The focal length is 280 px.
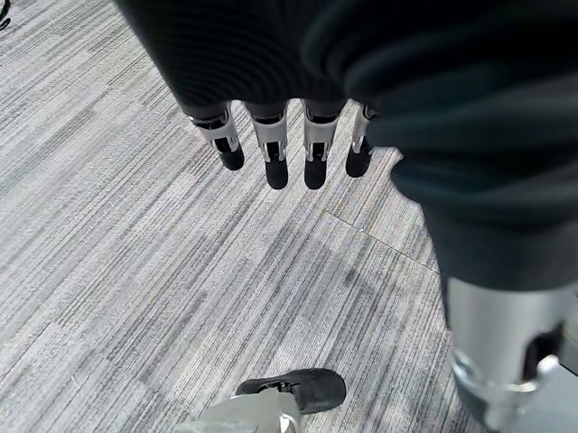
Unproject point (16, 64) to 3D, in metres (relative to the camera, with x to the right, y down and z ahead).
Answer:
(-0.624, -0.377, 0.615)

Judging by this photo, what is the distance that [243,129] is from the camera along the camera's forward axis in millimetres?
651

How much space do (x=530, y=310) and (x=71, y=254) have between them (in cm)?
62.6

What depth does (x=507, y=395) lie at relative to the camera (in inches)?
3.37

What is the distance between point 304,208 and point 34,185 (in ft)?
1.703

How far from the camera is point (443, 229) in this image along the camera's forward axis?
0.064 m

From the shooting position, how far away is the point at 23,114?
577 mm

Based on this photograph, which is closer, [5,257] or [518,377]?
[518,377]

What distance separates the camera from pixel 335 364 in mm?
498

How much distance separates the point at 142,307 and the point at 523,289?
0.542 m

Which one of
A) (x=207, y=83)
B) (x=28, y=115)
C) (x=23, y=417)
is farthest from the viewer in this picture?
(x=28, y=115)

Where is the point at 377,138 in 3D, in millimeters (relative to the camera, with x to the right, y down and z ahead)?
(18, -21, 62)

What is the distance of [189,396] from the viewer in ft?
1.487

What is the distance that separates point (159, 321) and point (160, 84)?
536mm

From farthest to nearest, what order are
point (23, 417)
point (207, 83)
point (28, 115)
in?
1. point (28, 115)
2. point (23, 417)
3. point (207, 83)

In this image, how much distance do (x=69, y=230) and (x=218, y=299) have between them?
0.299 metres

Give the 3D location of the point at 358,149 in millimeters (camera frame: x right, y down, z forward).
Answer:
(28, -38, 128)

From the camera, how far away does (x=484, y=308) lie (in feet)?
0.236

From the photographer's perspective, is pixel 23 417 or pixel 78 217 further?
pixel 78 217

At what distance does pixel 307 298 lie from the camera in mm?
533

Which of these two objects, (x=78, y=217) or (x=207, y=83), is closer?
(x=207, y=83)

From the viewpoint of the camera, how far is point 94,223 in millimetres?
525

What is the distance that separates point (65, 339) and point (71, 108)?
474mm
